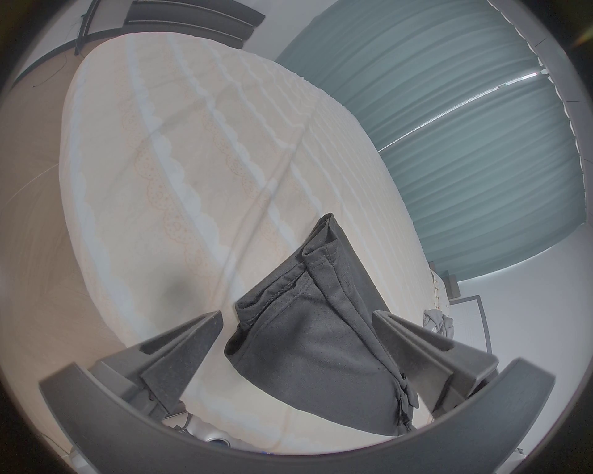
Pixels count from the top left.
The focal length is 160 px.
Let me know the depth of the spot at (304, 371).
That's 12.0 cm.

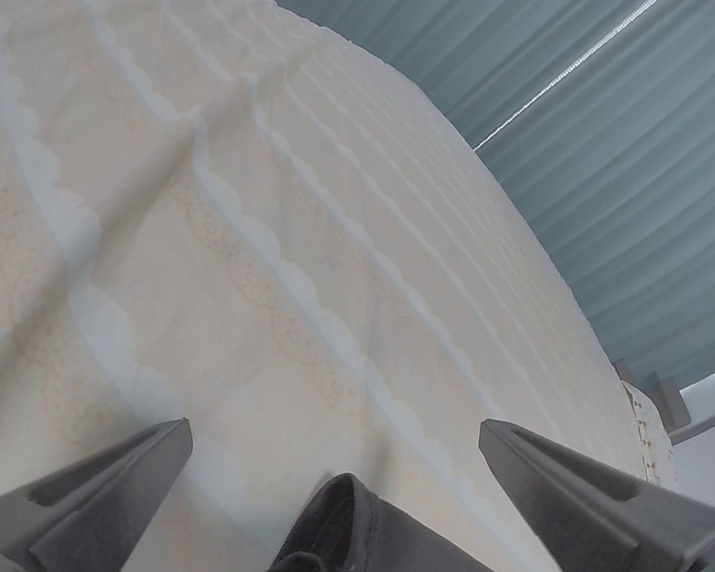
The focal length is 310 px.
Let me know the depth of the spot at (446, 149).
That's 63.5 cm.

